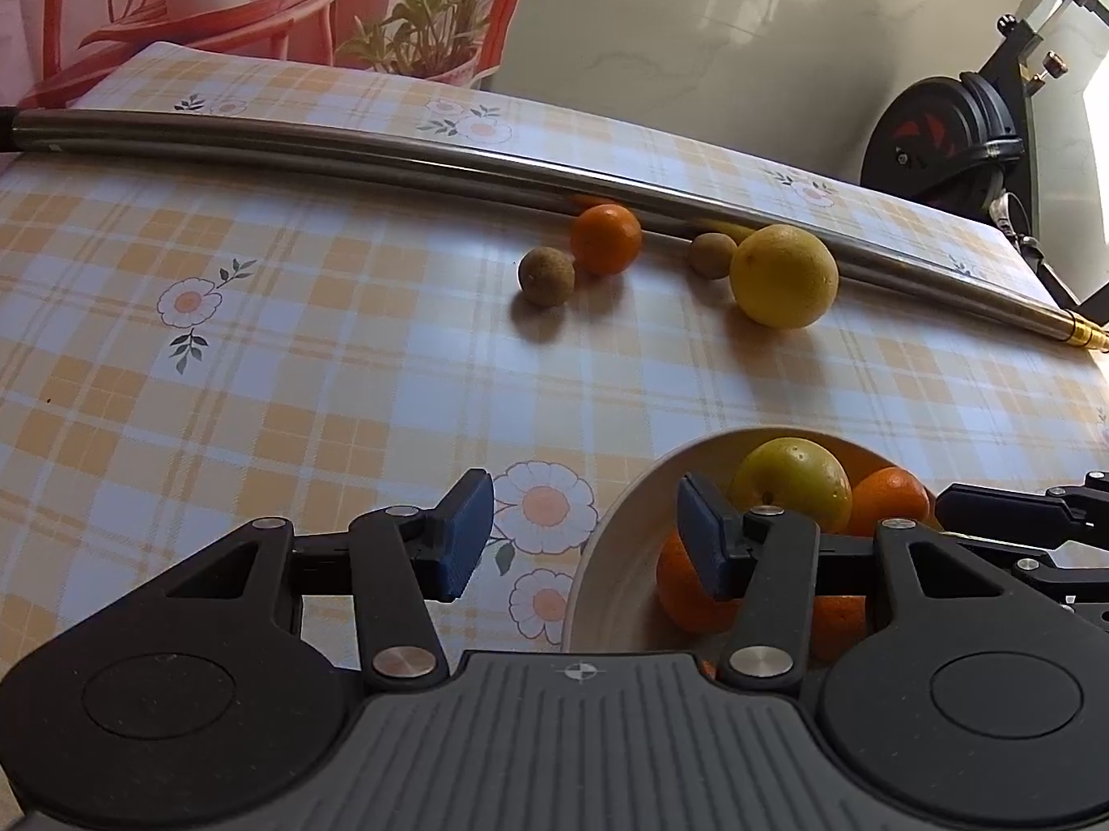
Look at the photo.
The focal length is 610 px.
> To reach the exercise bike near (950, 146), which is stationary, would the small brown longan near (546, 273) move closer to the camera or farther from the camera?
farther
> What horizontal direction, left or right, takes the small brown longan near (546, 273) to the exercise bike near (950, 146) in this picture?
right
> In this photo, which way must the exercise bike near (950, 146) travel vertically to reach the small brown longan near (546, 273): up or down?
down
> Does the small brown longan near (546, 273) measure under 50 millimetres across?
yes
